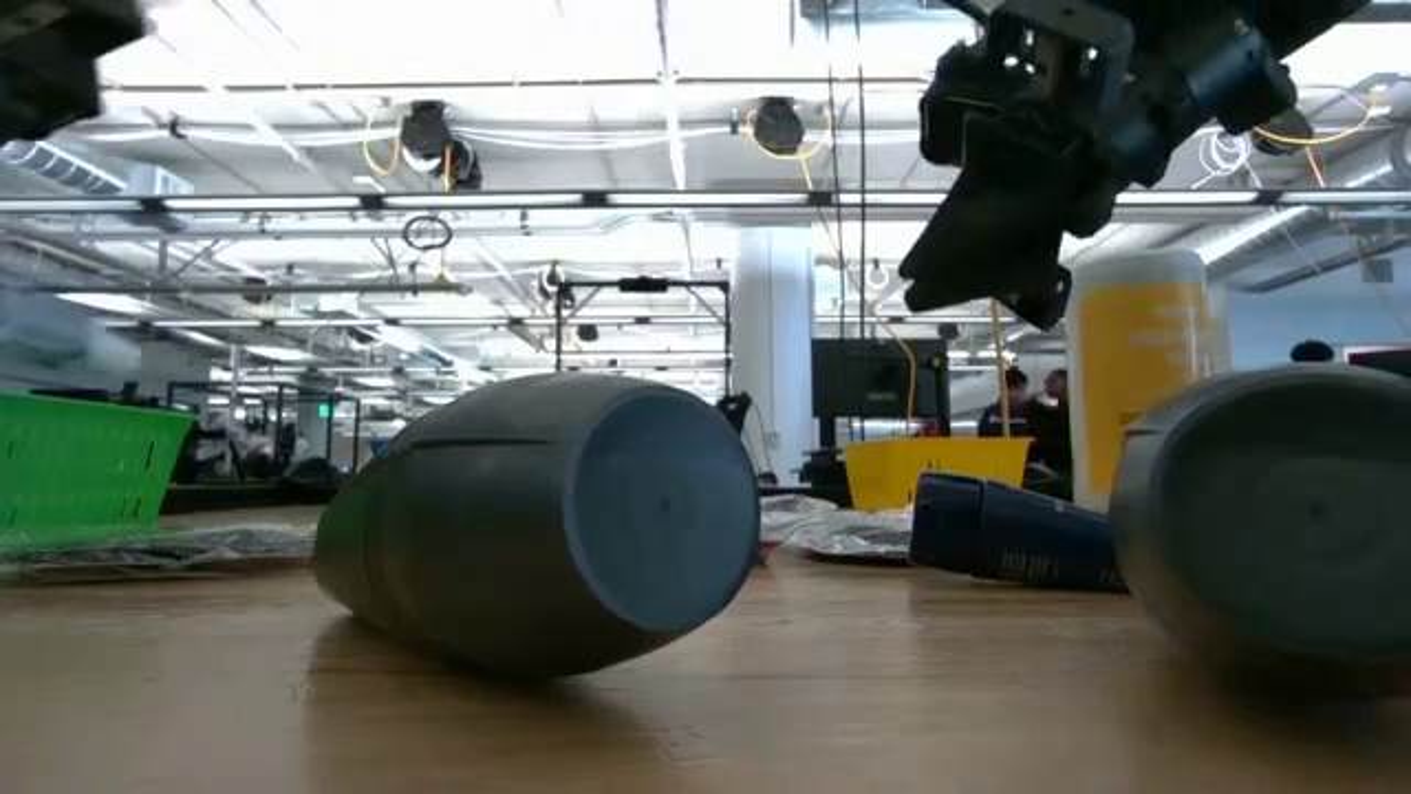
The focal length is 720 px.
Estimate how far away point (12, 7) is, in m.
0.22
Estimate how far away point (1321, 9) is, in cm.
34.5
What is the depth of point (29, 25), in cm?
27.5
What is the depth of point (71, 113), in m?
0.30
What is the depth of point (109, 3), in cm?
23.0
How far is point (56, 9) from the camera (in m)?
0.22
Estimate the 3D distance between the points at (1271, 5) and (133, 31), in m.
0.48
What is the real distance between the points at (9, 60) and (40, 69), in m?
0.009
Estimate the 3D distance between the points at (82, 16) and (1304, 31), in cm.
51.0
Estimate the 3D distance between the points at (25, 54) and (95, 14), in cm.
8.0
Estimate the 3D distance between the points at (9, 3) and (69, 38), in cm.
2.9
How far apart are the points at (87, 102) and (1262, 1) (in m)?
0.54
